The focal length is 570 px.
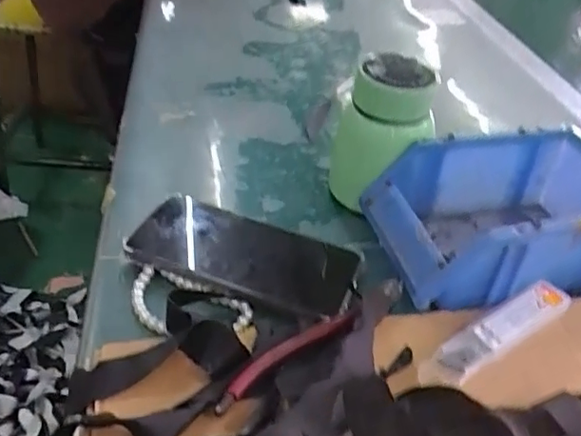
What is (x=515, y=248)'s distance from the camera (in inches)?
14.32

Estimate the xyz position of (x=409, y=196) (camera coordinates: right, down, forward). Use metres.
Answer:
(0.096, -0.017, 0.462)

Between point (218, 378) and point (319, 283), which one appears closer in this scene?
point (218, 378)

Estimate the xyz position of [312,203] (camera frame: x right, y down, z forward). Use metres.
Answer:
(0.019, -0.013, 0.499)

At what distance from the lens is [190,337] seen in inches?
13.11

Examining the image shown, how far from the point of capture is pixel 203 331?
0.329 m

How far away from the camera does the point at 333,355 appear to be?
335 millimetres

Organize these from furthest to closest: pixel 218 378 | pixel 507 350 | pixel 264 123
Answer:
pixel 264 123 → pixel 507 350 → pixel 218 378

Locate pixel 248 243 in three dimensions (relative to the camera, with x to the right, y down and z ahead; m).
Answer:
(-0.031, 0.019, 0.424)

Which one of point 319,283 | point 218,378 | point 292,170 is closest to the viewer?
point 218,378

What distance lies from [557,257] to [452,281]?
79 mm

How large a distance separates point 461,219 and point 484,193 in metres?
0.029

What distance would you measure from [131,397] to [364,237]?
9.41 inches

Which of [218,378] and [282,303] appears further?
[282,303]

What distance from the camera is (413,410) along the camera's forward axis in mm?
309

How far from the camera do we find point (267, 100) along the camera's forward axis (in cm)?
67.3

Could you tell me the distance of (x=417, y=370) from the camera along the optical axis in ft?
1.116

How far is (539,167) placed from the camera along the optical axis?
0.488 meters

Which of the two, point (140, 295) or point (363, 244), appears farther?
point (363, 244)

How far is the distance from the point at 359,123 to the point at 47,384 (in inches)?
38.04

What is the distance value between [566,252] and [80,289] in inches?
50.81

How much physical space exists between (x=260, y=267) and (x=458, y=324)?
0.459ft

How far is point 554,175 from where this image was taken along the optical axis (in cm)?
49.5
